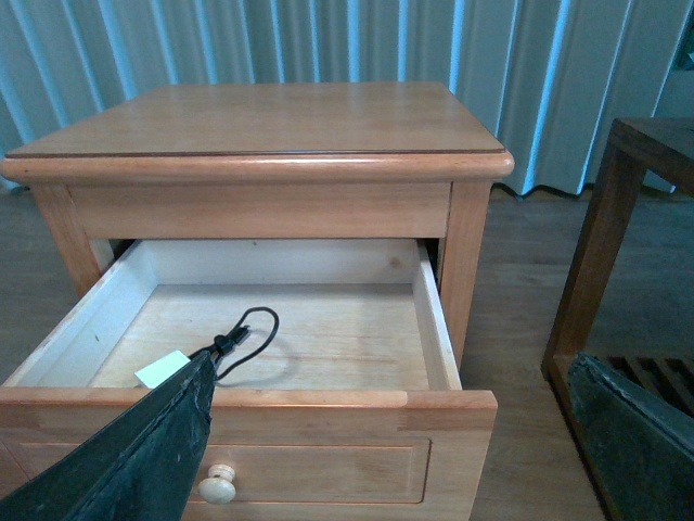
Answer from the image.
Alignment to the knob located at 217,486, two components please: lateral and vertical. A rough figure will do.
4 inches to the left, then 8 inches down.

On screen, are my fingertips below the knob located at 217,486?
No.

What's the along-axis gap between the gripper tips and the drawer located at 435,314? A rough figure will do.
10 inches.

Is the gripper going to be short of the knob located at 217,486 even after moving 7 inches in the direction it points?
No.

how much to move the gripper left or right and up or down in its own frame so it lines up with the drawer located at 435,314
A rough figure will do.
3 inches to the right, then 7 inches down.

